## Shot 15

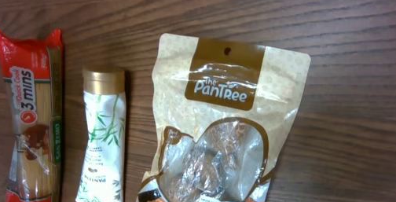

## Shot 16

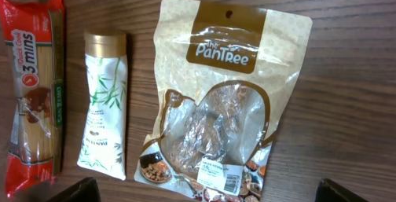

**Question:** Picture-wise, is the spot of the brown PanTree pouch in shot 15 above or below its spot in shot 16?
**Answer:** below

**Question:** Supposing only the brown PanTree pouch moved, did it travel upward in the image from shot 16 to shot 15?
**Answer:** no

